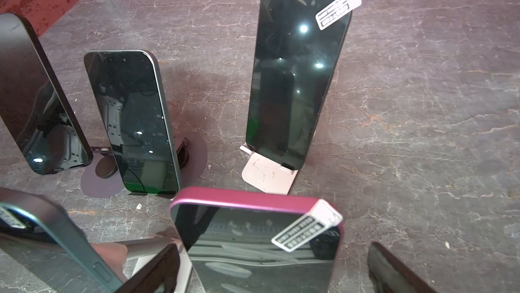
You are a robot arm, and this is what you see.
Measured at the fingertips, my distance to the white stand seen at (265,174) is 6.3 inches.
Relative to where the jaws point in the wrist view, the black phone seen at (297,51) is 3.2 inches up.
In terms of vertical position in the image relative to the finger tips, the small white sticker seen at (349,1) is further up.
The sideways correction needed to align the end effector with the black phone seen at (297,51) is 0.8 inches right.
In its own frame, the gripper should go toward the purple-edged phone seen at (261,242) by 0.2 inches left and 0.7 inches up.
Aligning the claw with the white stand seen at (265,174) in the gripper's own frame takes 0.3 inches left and 2.2 inches down.
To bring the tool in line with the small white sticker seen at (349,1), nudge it right.
